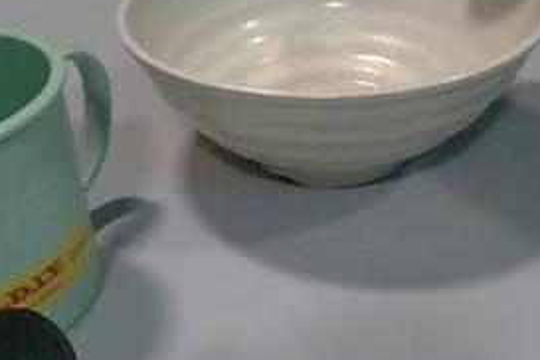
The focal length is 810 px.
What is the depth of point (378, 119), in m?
0.262
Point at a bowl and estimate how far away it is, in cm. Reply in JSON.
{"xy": [329, 50], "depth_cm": 36.4}
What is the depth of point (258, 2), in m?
0.359
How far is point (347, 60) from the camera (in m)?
0.363
